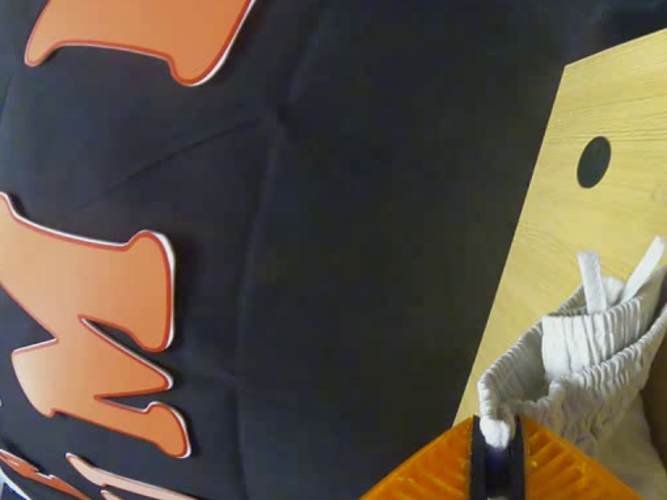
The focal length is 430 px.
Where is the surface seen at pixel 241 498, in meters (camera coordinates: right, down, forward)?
(-0.217, 0.492, 0.634)

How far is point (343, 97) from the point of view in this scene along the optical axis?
1.399 ft

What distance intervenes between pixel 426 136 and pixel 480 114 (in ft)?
0.236

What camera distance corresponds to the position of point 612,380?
0.130 metres

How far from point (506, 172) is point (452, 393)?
1.209 feet

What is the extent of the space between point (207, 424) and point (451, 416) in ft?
1.217

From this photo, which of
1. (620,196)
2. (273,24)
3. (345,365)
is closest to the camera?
(620,196)

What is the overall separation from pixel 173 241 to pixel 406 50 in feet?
1.144

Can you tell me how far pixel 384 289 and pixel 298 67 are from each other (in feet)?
0.999

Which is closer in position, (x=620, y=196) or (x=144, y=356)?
(x=620, y=196)

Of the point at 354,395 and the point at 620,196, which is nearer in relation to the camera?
the point at 620,196

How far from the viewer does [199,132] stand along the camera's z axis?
1.411 ft

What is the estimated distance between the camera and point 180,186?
0.441m

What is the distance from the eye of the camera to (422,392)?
55.8 cm

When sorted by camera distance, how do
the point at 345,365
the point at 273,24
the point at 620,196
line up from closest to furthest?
the point at 620,196 → the point at 273,24 → the point at 345,365

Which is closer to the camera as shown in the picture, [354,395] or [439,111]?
[439,111]

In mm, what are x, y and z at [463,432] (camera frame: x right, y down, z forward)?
(37, 67, 117)

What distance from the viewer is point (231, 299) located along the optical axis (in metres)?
0.483

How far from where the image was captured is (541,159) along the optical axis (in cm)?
44.5

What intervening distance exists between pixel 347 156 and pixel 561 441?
1.292 ft

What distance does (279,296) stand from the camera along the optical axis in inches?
19.19

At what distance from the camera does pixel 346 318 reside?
505 mm

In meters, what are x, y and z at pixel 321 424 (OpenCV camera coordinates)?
(-0.035, 0.279, 0.560)
